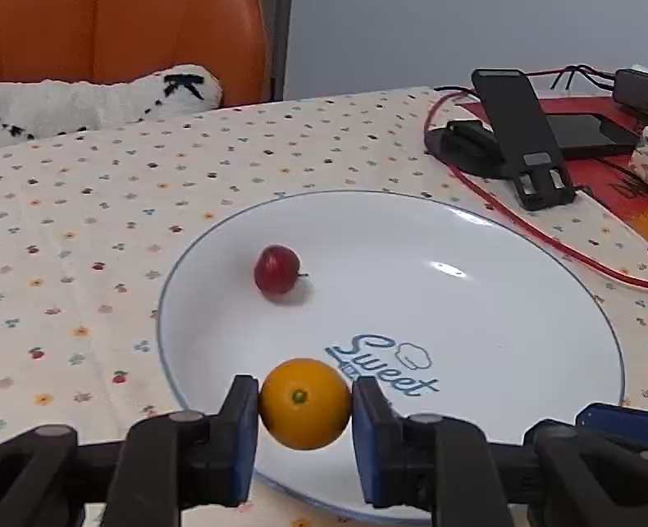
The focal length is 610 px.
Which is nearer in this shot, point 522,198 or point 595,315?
point 595,315

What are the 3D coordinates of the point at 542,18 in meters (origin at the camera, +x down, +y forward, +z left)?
(-0.449, 1.016, -0.407)

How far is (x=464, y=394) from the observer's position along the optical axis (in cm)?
27.6

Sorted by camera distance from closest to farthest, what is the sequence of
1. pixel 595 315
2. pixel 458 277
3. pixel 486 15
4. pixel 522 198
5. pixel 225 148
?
pixel 595 315
pixel 458 277
pixel 522 198
pixel 225 148
pixel 486 15

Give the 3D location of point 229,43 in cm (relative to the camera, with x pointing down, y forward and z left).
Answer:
(-25.9, 68.6, 11.2)

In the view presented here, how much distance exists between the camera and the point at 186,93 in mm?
672

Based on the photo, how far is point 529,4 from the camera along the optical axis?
1034mm

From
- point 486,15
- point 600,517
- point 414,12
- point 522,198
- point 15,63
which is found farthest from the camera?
point 414,12

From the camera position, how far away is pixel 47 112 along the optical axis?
0.653 meters

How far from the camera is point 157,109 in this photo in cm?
66.7

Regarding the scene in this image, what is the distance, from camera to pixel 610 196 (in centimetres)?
47.8

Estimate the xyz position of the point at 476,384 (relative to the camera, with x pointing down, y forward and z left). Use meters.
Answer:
(0.058, 0.282, -0.073)

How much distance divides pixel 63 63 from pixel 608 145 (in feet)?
2.204

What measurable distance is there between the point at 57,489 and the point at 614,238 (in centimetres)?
41.6

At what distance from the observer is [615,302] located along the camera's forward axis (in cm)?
35.2

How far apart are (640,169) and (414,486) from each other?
48.5cm

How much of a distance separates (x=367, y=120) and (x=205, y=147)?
149 millimetres

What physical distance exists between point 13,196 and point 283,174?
0.194 meters

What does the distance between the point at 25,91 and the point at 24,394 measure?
53.2 centimetres

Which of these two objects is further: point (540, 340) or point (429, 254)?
point (429, 254)

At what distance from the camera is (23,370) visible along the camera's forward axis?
0.262m

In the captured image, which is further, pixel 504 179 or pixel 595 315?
pixel 504 179

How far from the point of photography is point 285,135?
0.492 metres
